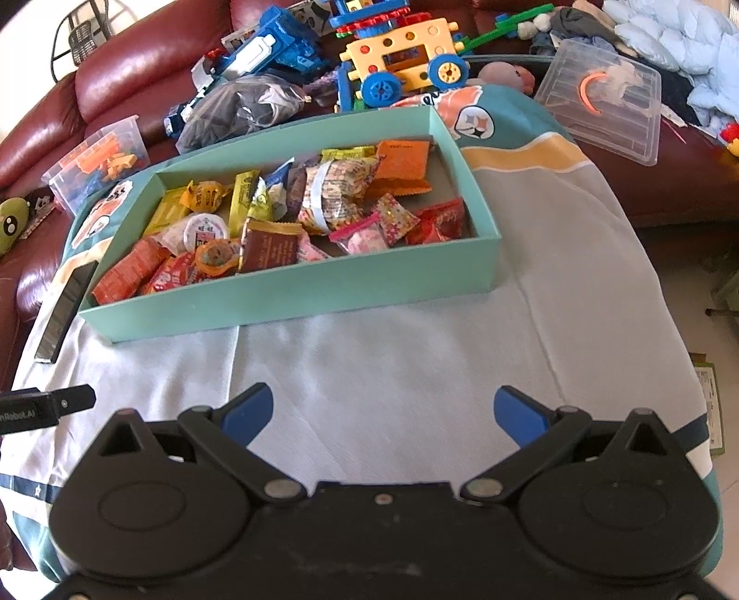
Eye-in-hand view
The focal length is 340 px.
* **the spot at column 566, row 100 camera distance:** 55.7 cm.
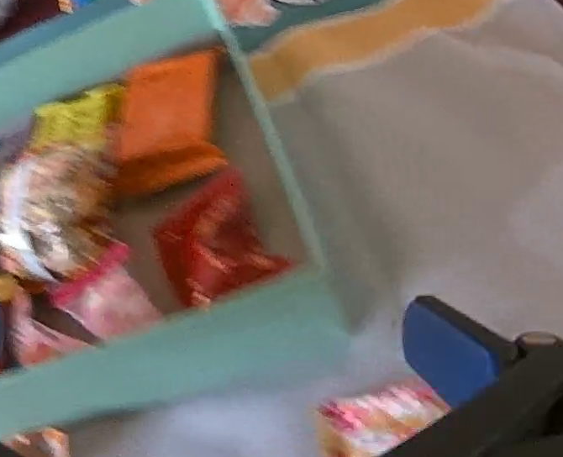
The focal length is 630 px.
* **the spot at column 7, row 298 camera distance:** 29.5 cm.
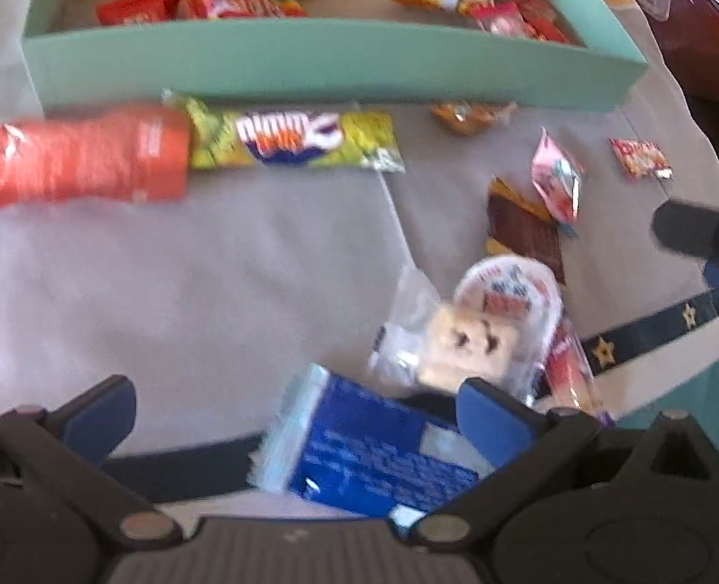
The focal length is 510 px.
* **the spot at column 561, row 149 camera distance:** 28.8 cm.
